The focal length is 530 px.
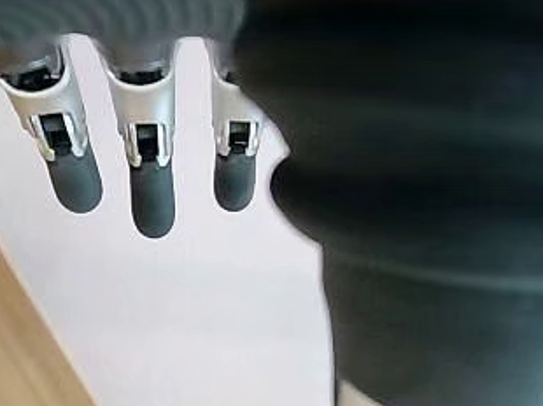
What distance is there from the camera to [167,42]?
3.90 inches

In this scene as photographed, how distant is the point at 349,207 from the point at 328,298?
0.016 m

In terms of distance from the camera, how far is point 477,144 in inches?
1.93

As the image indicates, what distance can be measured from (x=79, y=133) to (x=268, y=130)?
17.1 centimetres

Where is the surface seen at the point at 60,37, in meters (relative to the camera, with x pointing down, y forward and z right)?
(-0.030, 0.099, -0.039)

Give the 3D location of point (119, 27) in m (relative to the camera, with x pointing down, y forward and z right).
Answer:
(-0.027, 0.087, -0.024)

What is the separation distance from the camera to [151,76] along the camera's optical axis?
0.390ft

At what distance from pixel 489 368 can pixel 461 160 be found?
0.023 meters

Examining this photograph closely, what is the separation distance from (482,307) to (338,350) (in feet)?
0.066

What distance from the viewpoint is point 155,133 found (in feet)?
0.467

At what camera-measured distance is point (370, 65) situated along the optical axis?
4.9 centimetres

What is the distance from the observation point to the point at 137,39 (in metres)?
0.090

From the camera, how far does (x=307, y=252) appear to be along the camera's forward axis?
312 mm

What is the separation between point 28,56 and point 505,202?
0.086 m

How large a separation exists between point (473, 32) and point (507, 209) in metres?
0.015

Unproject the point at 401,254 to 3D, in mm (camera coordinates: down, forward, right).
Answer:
(5, 54, 13)

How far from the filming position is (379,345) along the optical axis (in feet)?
0.204

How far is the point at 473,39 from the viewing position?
0.046 metres
